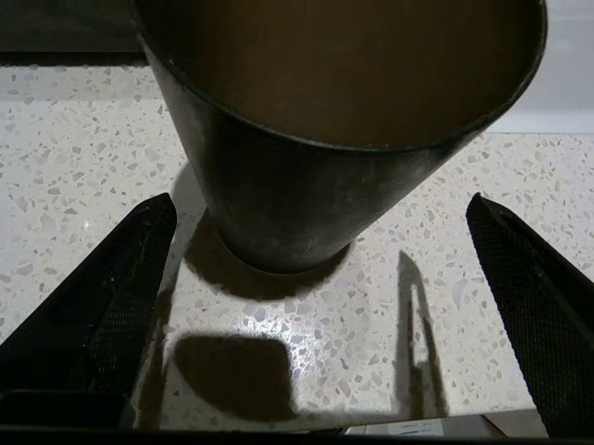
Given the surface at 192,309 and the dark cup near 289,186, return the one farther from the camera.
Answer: the surface at 192,309
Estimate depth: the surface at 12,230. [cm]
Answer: about 15.7 cm
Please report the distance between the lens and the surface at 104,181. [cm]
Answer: about 16.9 cm
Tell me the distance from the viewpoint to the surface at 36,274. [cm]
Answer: about 15.2 cm
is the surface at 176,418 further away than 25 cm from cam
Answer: no
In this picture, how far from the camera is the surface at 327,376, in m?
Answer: about 0.153 m
